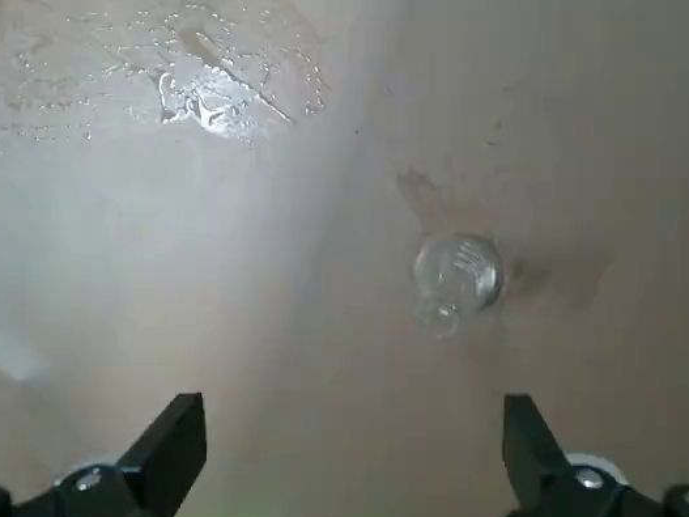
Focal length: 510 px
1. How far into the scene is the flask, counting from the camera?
The flask lies at roughly 549 millimeters from the camera.
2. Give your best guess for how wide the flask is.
The true width of the flask is 95 millimeters.
